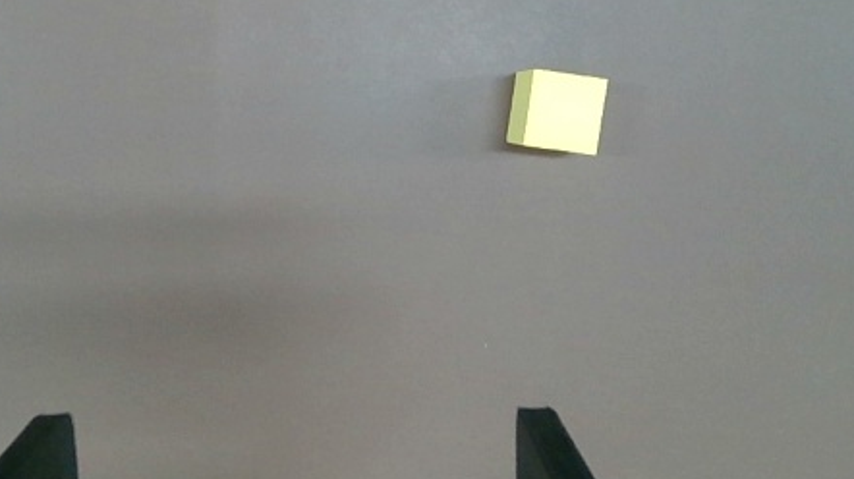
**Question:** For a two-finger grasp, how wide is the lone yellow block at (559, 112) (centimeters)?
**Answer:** Around 7.3 cm.

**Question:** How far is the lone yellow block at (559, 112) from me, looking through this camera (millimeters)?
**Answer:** Around 592 mm.

